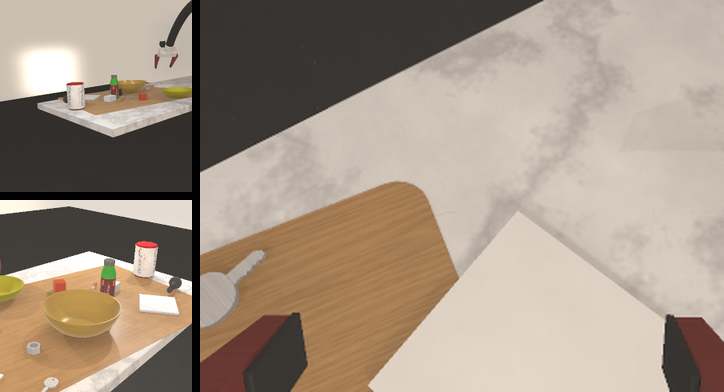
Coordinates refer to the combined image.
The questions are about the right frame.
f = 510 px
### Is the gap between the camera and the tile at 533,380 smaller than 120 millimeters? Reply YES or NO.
NO

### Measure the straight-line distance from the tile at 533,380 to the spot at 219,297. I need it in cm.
15 centimeters

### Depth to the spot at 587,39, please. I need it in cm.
30 centimeters.

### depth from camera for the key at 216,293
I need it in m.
Depth: 0.26 meters.

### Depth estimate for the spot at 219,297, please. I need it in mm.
I'd estimate 260 millimeters.

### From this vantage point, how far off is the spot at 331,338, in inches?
I'd estimate 10 inches.

